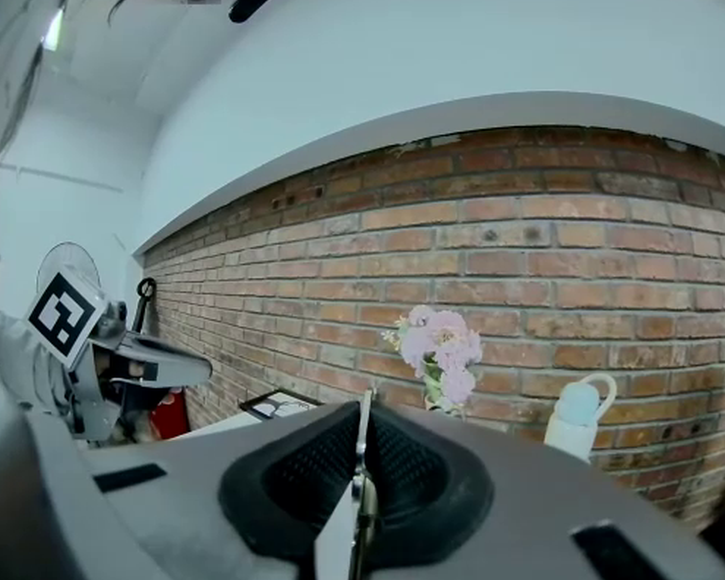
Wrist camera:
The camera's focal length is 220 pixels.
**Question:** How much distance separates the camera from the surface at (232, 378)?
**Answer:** Around 79.7 centimetres.

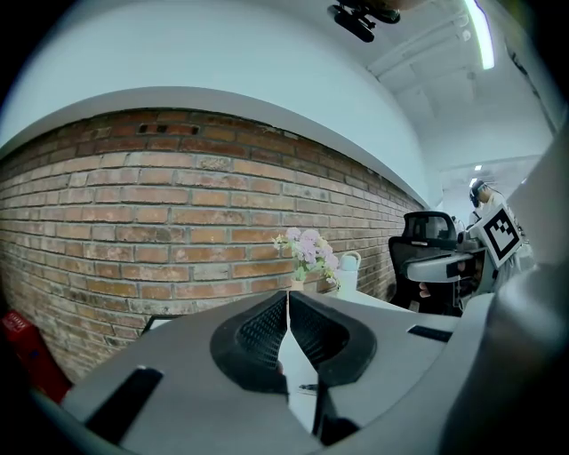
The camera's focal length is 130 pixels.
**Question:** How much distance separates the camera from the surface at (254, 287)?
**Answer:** Around 43.2 centimetres.

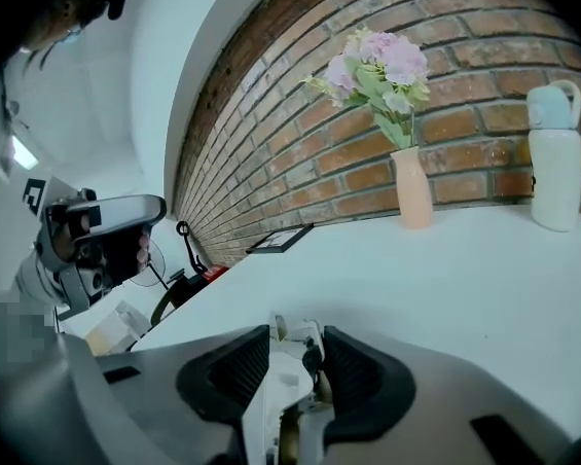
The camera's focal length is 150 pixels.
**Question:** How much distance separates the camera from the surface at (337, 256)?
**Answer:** Around 25.9 centimetres.

